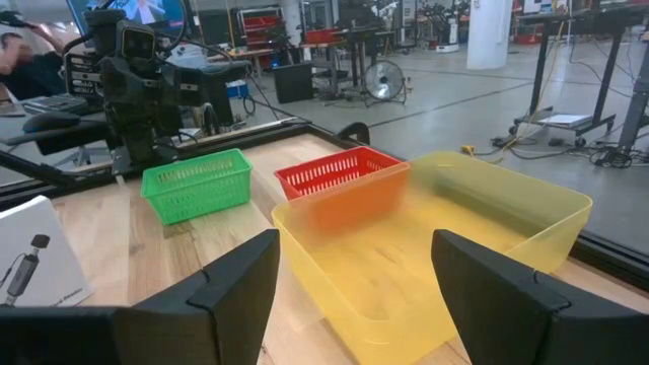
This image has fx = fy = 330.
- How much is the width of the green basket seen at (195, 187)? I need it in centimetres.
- around 14.1 centimetres
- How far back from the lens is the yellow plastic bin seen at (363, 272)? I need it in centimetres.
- around 33.9 centimetres
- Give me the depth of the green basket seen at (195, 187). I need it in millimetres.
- around 460 millimetres
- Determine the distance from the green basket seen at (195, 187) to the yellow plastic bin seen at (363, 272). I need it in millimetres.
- around 267 millimetres
